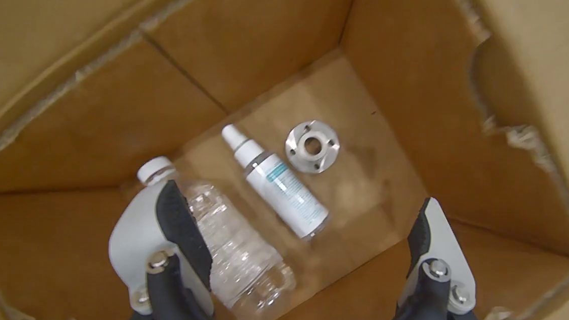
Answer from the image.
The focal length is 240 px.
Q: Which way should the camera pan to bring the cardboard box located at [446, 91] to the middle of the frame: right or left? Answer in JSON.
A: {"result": "right"}
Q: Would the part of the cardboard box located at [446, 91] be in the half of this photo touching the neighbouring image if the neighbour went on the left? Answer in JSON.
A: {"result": "no"}
